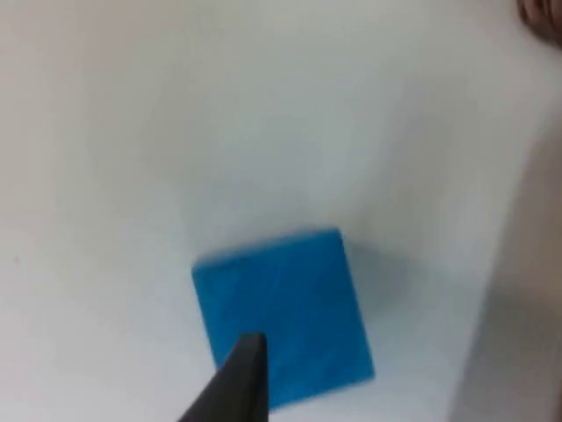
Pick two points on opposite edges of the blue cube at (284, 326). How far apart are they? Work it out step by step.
Physical size ≈ 5.1 cm
Edges: (263, 244), (304, 398)
Apparent size = √((304 - 263)² + (398 - 244)²) = 159 px
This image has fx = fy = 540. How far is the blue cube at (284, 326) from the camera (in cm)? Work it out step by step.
Depth = focal length · physical size / apparent size = 540 · 5.1 / 159 = 17.3 cm
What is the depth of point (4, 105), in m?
0.205
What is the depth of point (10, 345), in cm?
20.4
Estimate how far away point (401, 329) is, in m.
0.223
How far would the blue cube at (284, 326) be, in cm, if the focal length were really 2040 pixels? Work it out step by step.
Depth = focal length · physical size / apparent size = 2040 · 5.1 / 159 = 65.4 cm
